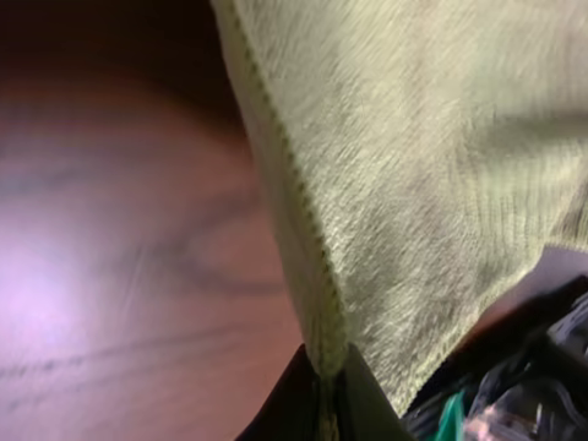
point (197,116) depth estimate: 13.6 centimeters.
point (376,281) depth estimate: 18.4 centimeters.
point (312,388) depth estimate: 7.2 centimeters.
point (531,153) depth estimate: 22.0 centimeters.
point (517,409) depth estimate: 39.0 centimeters.
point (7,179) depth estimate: 11.4 centimeters.
